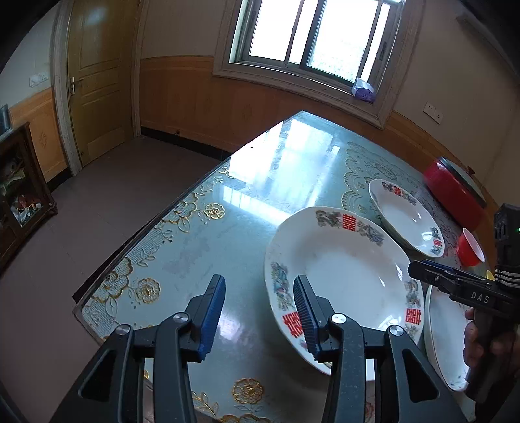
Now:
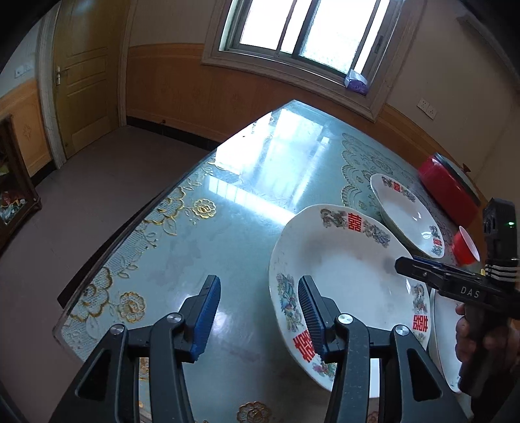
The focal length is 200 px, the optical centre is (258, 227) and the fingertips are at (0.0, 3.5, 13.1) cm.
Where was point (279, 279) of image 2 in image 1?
[274, 266]
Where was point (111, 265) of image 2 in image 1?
[132, 256]
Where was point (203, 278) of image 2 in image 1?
[210, 271]
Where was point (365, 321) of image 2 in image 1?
[359, 320]
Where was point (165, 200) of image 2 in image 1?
[180, 204]
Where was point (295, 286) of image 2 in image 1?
[290, 279]
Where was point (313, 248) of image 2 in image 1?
[308, 246]
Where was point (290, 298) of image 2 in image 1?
[283, 283]
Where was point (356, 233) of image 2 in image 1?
[350, 232]
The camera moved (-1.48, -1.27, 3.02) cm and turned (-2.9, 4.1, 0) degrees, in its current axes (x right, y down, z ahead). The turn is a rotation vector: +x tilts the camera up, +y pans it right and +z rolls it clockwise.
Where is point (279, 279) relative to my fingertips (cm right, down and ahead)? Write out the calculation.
In image 1: (274, 266)
Lens distortion: small
Corrected for the turn = (274, 266) rotated by (2.9, -4.1, 0) degrees = (260, 255)
Shift in y = 255 - 279 = -24 px
Pixels from centre = 255 - 227 = 28 px
Depth = (focal length * move down - pixels from centre * move ahead) / shift = (200 * (-1.27) - 28 * 3.02) / (-24) = (-254 - 84.56) / (-24) = -338.56 / (-24) = 14.1 cm
Right of the camera = (x - centre x) * depth / focal length = (279 - 258) * 14.1 / 200 = 1.5 cm
Down from the camera = (y - centre y) * depth / focal length = (279 - 227) * 14.1 / 200 = 3.7 cm
From the fingertips = (right, down, depth) - fingertips = (1.5, 3.7, 14.1) - (0.0, 3.5, 13.1) = (1.5, 0.2, 1.0) cm
Would the fingertips close on that exact spot? maybe
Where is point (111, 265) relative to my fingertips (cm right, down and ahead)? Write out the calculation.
In image 1: (132, 256)
Lens distortion: too large to triangulate
Estimated depth ~ 14.6 cm
Right of the camera ~ -13.7 cm
Down from the camera ~ 3.6 cm
From the fingertips = (right, down, depth) - fingertips = (-13.7, 3.6, 14.6) - (0.0, 3.5, 13.1) = (-13.7, 0.1, 1.5) cm
Would the fingertips close on that exact spot? no
